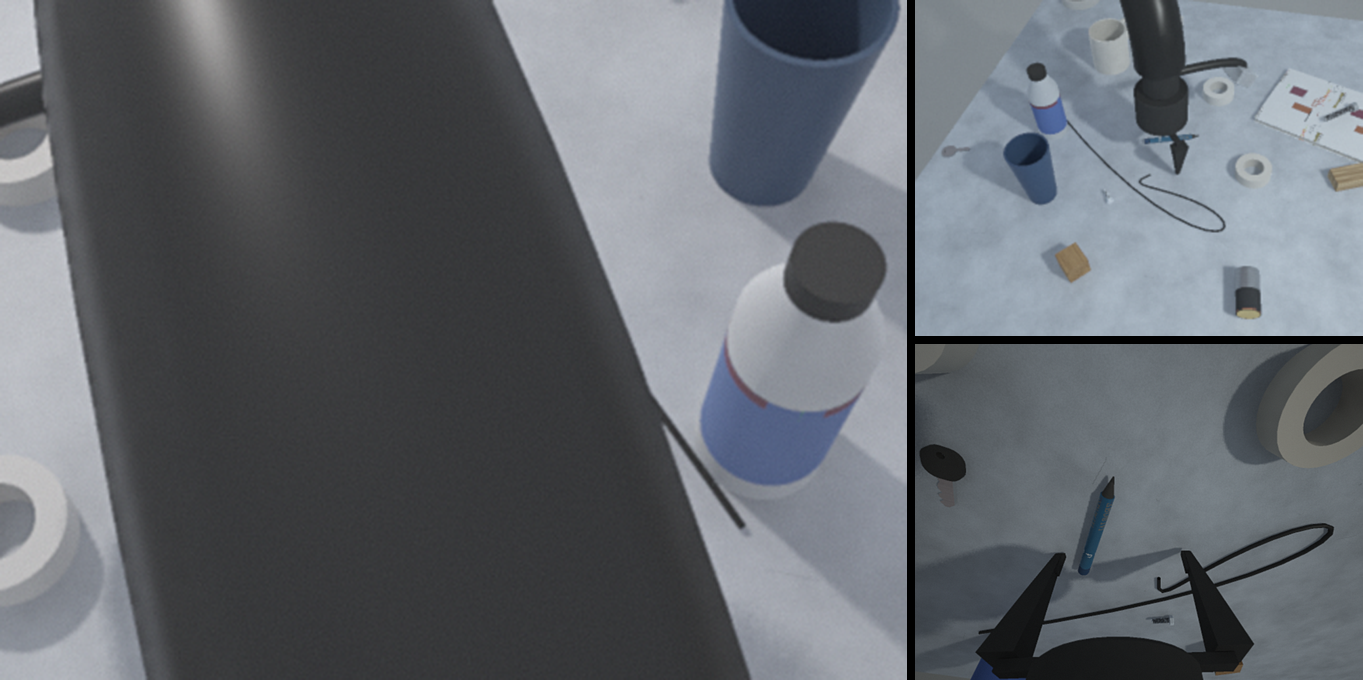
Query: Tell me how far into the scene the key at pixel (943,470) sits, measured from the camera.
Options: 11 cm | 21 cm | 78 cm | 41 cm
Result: 11 cm
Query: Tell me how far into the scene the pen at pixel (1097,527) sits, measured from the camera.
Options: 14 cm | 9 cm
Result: 14 cm
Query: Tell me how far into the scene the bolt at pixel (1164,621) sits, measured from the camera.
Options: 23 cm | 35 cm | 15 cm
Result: 23 cm
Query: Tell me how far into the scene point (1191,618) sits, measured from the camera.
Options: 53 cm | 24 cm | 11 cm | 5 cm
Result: 24 cm
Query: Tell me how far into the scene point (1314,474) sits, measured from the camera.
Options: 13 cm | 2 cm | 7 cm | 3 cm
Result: 13 cm
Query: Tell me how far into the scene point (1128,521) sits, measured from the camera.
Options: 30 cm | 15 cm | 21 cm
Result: 15 cm
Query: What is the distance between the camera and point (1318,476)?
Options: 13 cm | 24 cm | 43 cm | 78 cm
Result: 13 cm
